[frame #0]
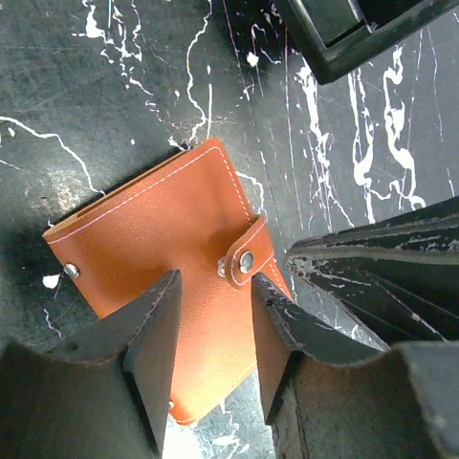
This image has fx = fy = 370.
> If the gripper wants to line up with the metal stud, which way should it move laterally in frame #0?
left
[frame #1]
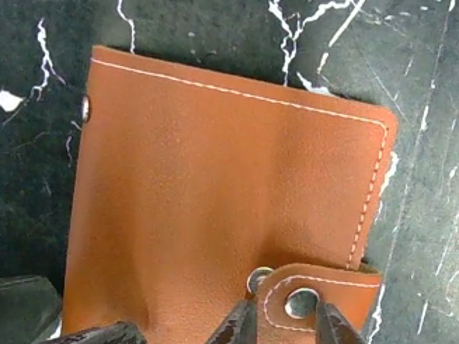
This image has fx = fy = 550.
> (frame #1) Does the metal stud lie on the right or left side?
right
